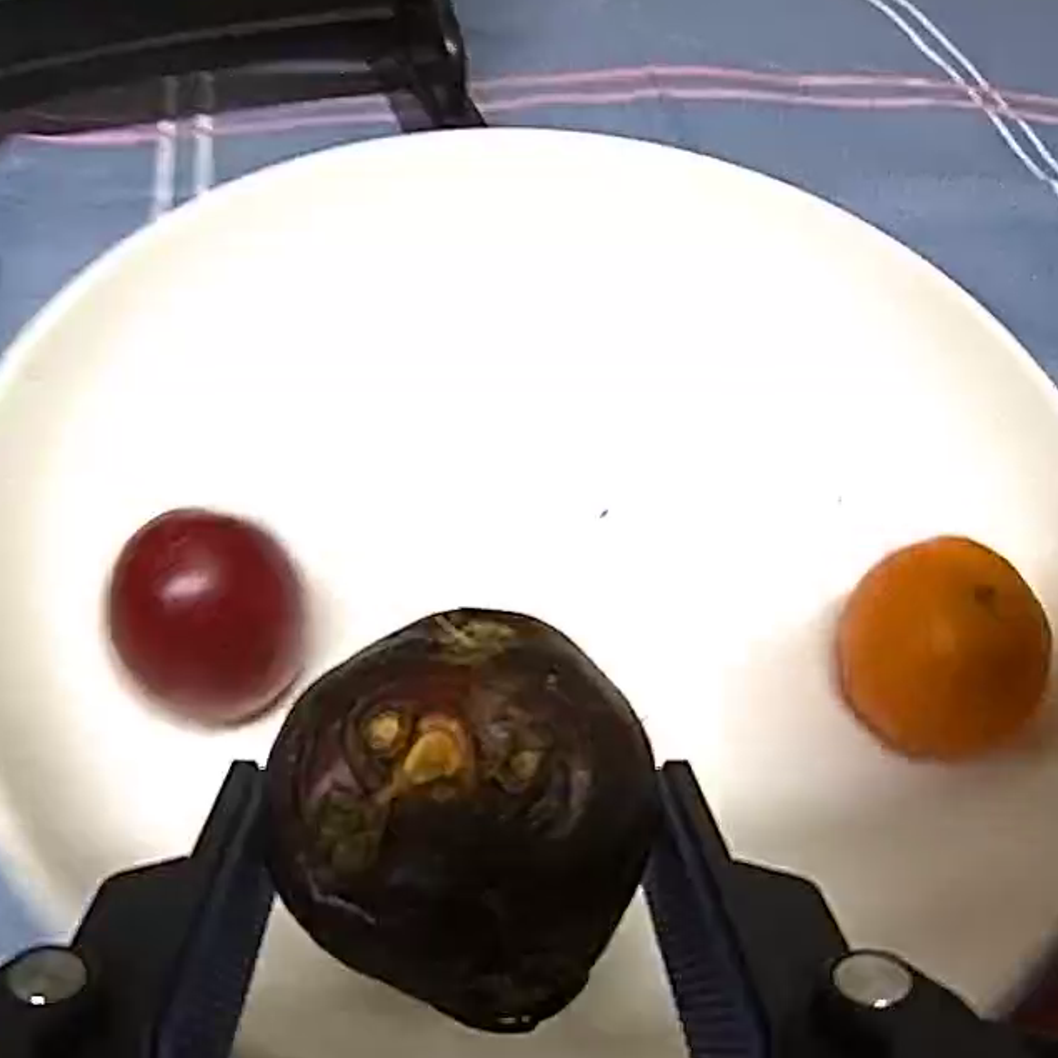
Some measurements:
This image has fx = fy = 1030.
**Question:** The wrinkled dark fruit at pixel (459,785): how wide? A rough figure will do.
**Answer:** 0.04 metres

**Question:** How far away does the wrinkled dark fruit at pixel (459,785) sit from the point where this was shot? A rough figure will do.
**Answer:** 0.10 metres

